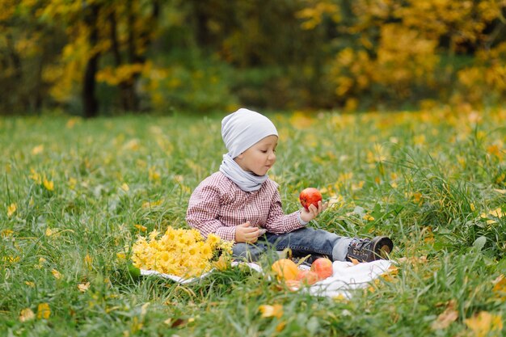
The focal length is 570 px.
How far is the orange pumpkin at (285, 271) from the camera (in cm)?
244.9
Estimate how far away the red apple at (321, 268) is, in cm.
267.6
